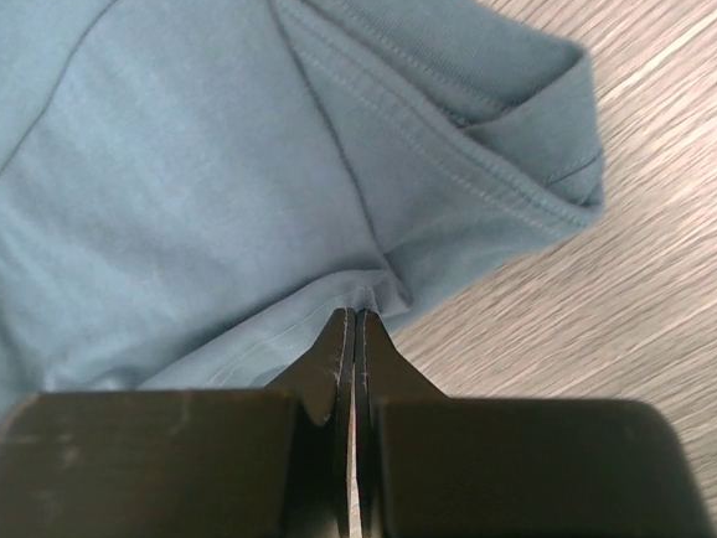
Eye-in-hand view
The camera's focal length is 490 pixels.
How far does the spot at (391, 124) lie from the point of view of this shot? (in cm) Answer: 13.7 cm
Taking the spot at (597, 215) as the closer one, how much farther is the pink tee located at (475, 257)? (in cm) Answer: This photo doesn't show any pink tee.
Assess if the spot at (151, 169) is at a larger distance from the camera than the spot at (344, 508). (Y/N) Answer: Y
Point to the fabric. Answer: (215, 153)
